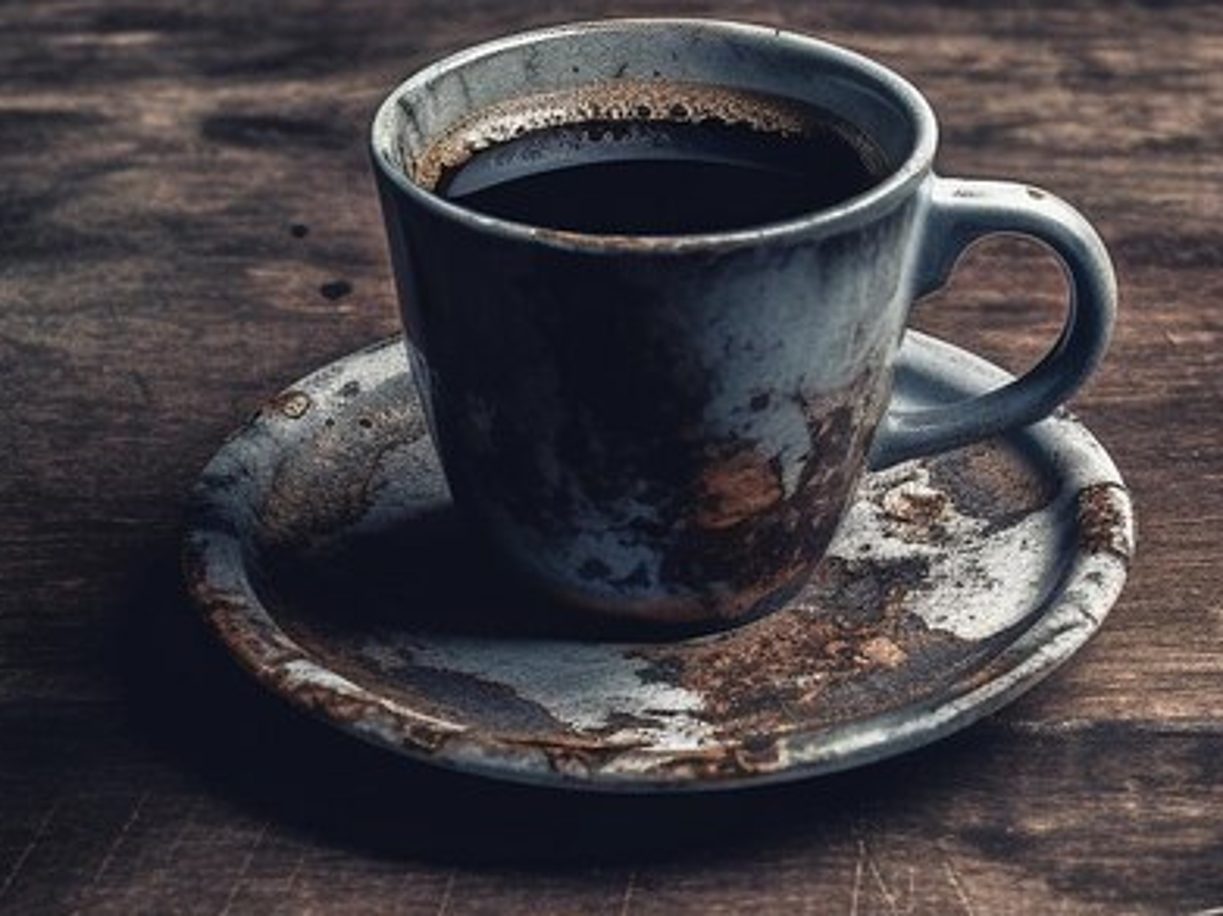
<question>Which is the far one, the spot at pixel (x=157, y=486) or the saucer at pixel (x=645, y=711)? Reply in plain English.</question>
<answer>The spot at pixel (x=157, y=486).</answer>
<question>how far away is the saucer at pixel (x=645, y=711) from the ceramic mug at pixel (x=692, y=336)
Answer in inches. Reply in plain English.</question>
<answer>Looks like 2.2 inches.</answer>
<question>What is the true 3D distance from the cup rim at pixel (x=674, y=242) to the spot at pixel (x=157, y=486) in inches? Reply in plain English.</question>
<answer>The distance is about 5.2 inches.</answer>
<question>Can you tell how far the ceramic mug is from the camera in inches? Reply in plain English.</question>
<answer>Somewhere near 17.5 inches.</answer>
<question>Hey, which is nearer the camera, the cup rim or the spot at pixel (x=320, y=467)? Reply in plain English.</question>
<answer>The cup rim is closest.</answer>
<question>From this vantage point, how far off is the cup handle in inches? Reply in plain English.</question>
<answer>Estimated at 19.1 inches.</answer>
